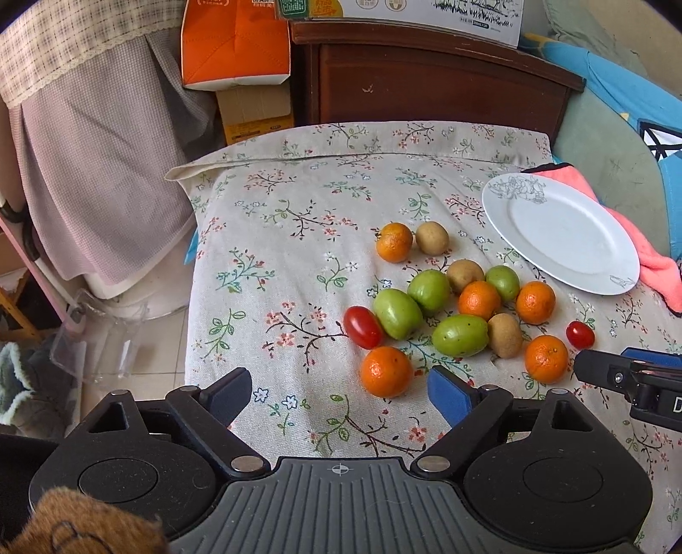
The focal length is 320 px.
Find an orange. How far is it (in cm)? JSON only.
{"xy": [387, 371], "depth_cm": 16.6}
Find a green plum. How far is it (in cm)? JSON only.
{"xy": [397, 313], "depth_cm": 19.3}
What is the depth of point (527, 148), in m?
0.420
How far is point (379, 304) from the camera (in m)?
0.201
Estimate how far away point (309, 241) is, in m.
0.267
